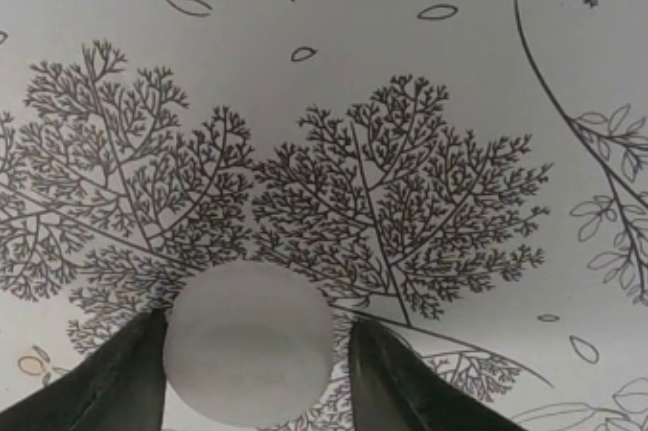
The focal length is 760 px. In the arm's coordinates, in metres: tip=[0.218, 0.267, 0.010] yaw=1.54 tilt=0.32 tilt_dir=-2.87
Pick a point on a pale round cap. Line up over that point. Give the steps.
Pale round cap: pixel (248, 338)
Going straight down, the gripper lands at: (255, 331)
Offset right in the picture ≈ 0.000 m
Offset up in the picture ≈ 0.006 m
Picture right, in the arm's axes = (cos(yaw), sin(yaw)) = (cos(1.54), sin(1.54)) = (0.031, 1.000)
Picture up, in the arm's axes = (-sin(yaw), cos(yaw)) = (-1.000, 0.031)
Move = offset right * picture right + offset up * picture up = 0.000 * (0.031, 1.000) + 0.006 * (-1.000, 0.031) = (-0.006, 0.000) m
Goal = tip + move = (0.218, 0.267) + (-0.006, 0.000) = (0.212, 0.267) m
Length of the move = sqrt((-0.006)^2 + 0.000^2) = 0.006 m
Lined up to begin with (within 0.02 m)? 0.006 < 0.02, so yes
